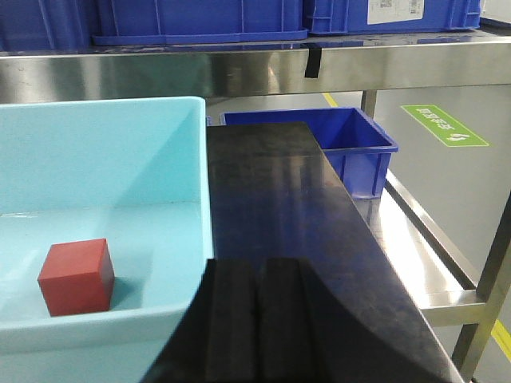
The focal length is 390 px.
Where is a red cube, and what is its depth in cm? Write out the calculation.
Pixel: (77, 277)
Opposite edges: (38, 282), (113, 273)
Size in the image = √((113 − 38)² + (282 − 273)²) = 76 px
Real size ≈ 4.9 cm
Depth = focal length × real size ÷ size in the image = 390 × 4.9 ÷ 76 = 25.1 cm
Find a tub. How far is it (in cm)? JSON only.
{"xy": [103, 127], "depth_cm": 33.1}
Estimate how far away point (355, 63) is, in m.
0.522
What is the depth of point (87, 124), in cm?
32.8
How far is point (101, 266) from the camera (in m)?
0.256
